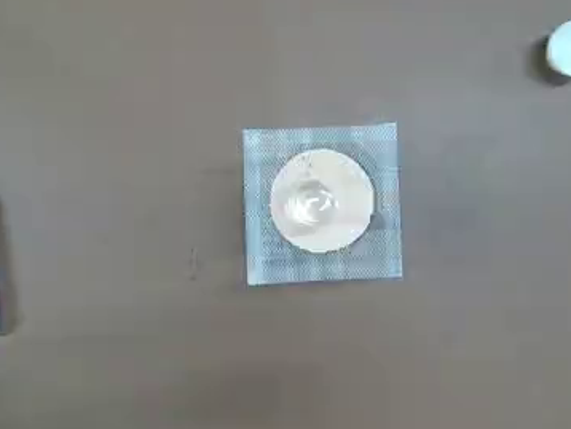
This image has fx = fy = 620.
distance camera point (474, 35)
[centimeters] Looks like 61.1 centimeters.
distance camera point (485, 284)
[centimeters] Looks like 61.1 centimeters.
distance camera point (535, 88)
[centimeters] Looks like 60.6 centimeters.
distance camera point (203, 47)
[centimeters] Looks like 63.6 centimeters.
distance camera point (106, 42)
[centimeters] Looks like 64.4 centimeters.
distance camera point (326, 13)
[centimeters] Looks like 62.5 centimeters.
